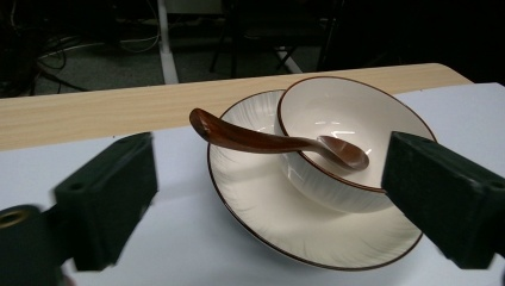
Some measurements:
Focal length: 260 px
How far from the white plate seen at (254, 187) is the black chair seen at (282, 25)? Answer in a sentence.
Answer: The distance is about 99.0 cm.
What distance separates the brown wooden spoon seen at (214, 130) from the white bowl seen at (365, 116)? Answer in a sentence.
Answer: I'd say 16.7 cm.
